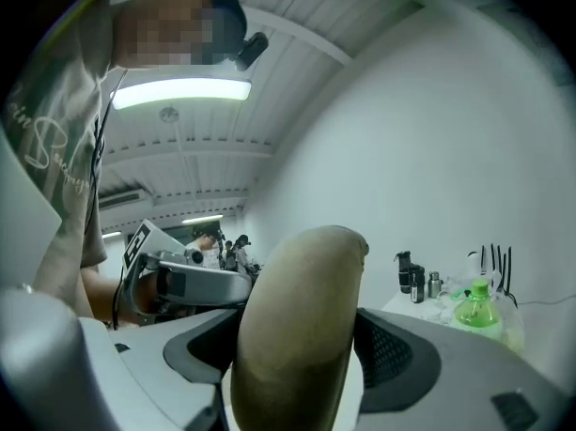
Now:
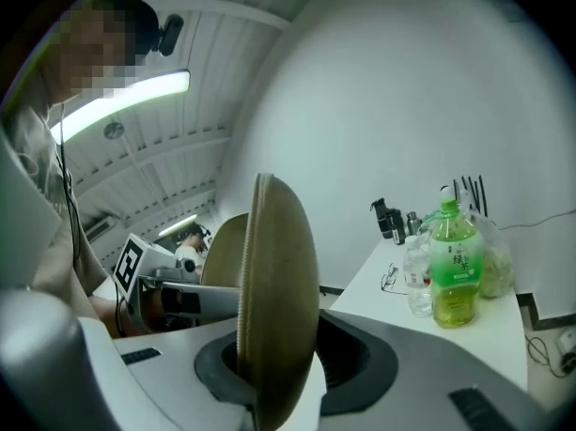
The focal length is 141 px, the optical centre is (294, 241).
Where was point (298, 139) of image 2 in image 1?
[337, 173]
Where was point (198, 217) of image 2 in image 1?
[223, 218]
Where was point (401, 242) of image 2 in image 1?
[418, 301]
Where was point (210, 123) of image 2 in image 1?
[258, 136]
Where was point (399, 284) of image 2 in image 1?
hidden
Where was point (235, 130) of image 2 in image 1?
[280, 149]
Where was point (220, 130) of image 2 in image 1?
[266, 145]
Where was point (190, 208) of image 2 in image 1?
[218, 208]
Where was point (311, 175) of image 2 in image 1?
[342, 210]
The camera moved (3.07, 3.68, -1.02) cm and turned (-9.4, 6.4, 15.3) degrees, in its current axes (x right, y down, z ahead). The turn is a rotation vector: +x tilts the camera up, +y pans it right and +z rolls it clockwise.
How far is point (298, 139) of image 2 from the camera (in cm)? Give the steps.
In image 1: (337, 173)
Lens distortion: too large to triangulate
Depth: about 110.8 cm
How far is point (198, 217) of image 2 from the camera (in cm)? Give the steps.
In image 1: (223, 218)
Lens distortion: too large to triangulate
Depth: about 436.7 cm
